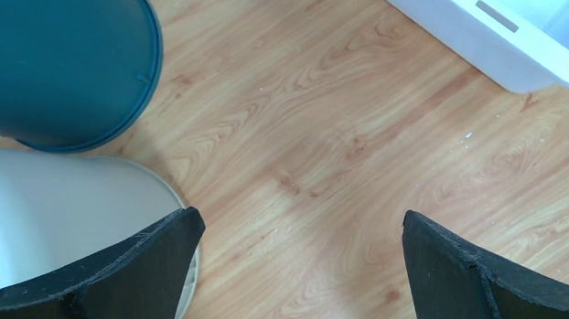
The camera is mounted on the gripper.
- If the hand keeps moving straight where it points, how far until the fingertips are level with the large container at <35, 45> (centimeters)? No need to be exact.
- Approx. 20 centimeters.
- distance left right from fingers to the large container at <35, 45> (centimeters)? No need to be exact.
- 22 centimeters to the left.
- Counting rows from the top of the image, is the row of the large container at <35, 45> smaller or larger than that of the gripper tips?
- Smaller.
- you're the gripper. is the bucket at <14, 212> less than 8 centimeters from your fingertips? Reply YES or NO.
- NO.
